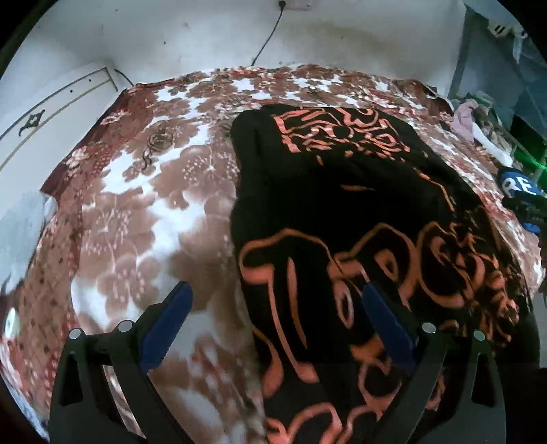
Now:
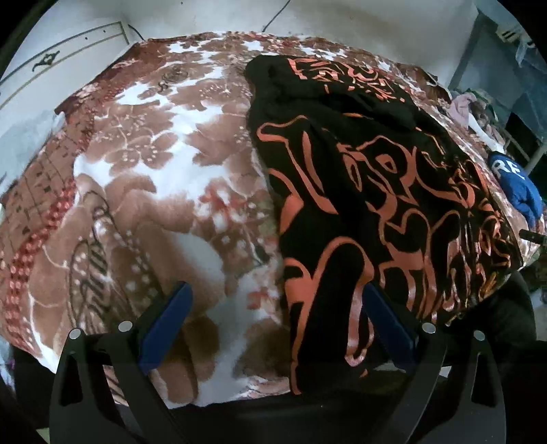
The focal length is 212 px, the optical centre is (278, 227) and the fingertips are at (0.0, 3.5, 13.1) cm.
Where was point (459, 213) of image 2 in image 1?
[459, 321]
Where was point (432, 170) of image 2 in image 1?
[439, 266]
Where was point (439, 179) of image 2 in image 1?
[444, 279]
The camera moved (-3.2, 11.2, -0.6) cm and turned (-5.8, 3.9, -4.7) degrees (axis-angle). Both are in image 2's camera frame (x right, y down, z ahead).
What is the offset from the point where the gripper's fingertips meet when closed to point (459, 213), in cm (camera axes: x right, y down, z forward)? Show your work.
In image 1: (459, 321)
Lens distortion: too large to triangulate
Depth ≈ 17.1 cm
Right of the camera ≈ 20.3 cm
Down from the camera ≈ -1.6 cm
From the fingertips = (right, down, depth) − fingertips = (20.3, -1.6, 17.1) − (0.0, 3.5, 13.1) = (20.3, -5.1, 4.0) cm
Would the fingertips close on that exact spot? no
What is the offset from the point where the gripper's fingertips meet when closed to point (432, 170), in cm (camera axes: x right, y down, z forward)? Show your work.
In image 1: (439, 266)
Lens distortion: too large to triangulate
Depth ≈ 21.1 cm
Right of the camera ≈ 19.9 cm
Down from the camera ≈ -7.4 cm
From the fingertips = (right, down, depth) − fingertips = (19.9, -7.4, 21.1) − (0.0, 3.5, 13.1) = (19.9, -10.9, 8.0) cm
Would the fingertips close on that exact spot? no
